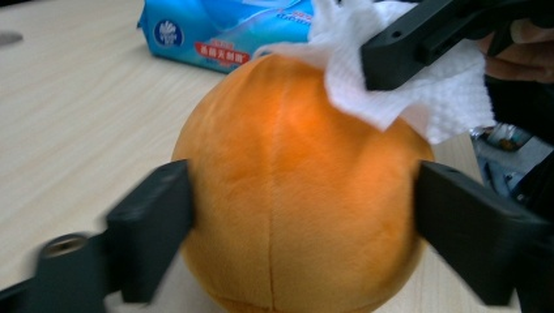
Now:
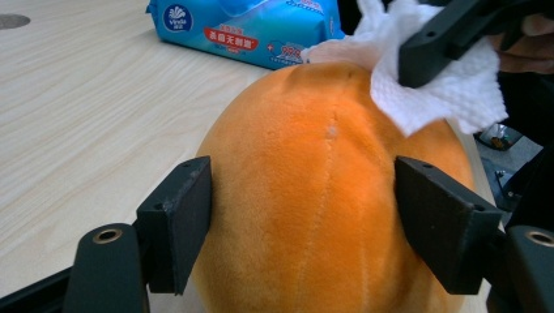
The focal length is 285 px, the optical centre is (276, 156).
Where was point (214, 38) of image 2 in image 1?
[206, 52]
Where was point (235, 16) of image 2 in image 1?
[226, 30]
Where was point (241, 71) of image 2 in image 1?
hidden
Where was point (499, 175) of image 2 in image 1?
[508, 178]
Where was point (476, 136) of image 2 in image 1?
[483, 137]
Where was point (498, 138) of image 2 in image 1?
[506, 140]
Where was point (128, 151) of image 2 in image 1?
[112, 176]
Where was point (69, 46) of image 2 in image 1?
[60, 63]
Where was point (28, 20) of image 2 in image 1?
[20, 37]
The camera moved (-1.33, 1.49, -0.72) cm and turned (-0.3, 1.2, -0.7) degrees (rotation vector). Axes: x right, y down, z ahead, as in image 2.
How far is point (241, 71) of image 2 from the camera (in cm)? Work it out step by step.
Same point in image 1: hidden, so can't triangulate
Depth ≈ 30.6 cm
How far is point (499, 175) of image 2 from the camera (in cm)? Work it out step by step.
Same point in image 1: (508, 178)
Lens distortion: small
Without the rotation = (508, 178) rotated by (0.3, -1.2, 0.7) degrees = (498, 179)
Shift in y = 179 − 175 = 4 px, too small to triangulate
Depth ≈ 128.0 cm
